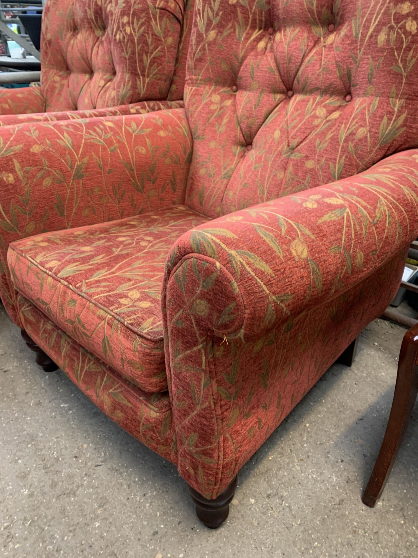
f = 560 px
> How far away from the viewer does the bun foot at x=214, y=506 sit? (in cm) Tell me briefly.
The bun foot at x=214, y=506 sits 105.3 cm from the camera.
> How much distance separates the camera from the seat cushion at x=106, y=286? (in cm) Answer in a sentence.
From the look of it, the seat cushion at x=106, y=286 is 109.6 cm from the camera.
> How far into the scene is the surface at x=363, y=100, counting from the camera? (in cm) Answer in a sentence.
The surface at x=363, y=100 has a depth from the camera of 119.1 cm.
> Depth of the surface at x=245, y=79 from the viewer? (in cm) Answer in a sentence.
The surface at x=245, y=79 lies at roughly 140.8 cm from the camera.
